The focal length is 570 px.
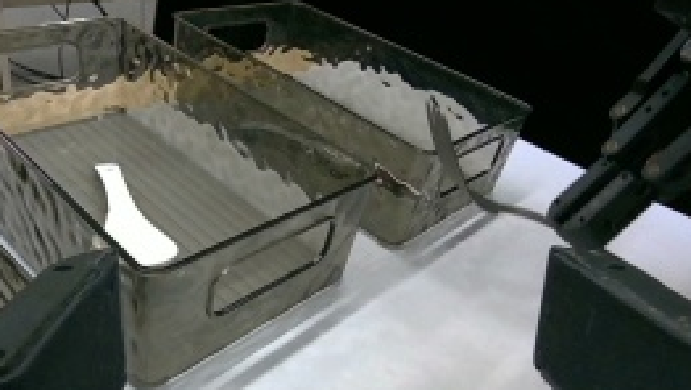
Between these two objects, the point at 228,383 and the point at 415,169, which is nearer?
the point at 228,383

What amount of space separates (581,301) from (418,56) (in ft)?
1.47

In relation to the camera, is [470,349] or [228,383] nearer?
[228,383]

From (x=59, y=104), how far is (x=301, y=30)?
10.03 inches

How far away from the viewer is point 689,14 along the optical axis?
0.883ft

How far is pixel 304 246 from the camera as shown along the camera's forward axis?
36.8 centimetres

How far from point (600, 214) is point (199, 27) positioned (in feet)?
1.15

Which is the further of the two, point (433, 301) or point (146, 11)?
point (146, 11)

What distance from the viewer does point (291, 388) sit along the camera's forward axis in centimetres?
27.4

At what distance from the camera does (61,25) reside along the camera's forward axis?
1.303 feet

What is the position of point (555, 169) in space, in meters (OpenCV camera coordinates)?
(0.194, -0.022, 0.560)

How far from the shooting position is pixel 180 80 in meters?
0.41

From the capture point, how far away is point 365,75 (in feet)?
1.80

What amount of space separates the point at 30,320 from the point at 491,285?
34.8 centimetres

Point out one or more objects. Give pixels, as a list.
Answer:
- fork (444, 138)

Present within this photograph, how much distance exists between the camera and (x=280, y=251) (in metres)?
0.36

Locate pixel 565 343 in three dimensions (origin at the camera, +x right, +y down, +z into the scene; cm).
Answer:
(3.5, 2.4, 9.3)

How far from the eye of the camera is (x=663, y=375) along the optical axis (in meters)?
0.07
